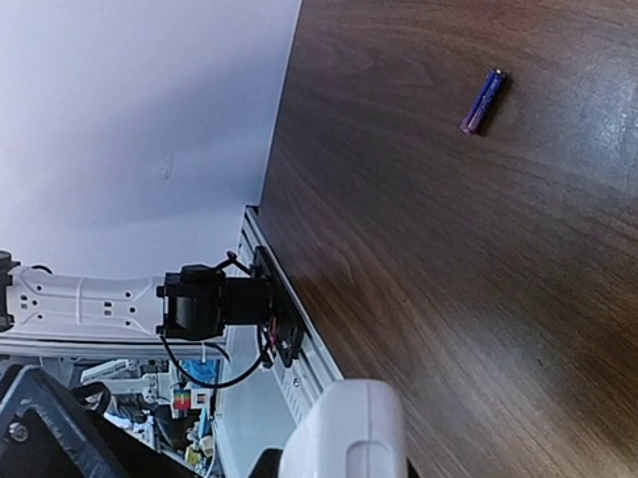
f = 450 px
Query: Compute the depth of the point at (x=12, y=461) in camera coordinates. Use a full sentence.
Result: The camera sees the point at (x=12, y=461) at a depth of 11.4 cm.
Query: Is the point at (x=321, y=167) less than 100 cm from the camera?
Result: Yes.
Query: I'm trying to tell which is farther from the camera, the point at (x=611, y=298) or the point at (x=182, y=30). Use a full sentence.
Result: Out of the point at (x=611, y=298) and the point at (x=182, y=30), the one further from the camera is the point at (x=182, y=30).
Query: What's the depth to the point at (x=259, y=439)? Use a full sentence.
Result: The camera depth at the point at (x=259, y=439) is 64.0 cm.
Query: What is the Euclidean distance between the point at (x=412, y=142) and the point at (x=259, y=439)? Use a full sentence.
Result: Measured point to point, the point at (x=412, y=142) and the point at (x=259, y=439) are 52.1 cm apart.
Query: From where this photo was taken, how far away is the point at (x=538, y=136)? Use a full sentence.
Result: The point at (x=538, y=136) sits 21.4 cm from the camera.
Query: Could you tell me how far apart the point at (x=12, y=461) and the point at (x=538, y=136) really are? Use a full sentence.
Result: Measured point to point, the point at (x=12, y=461) and the point at (x=538, y=136) are 27.5 cm apart.
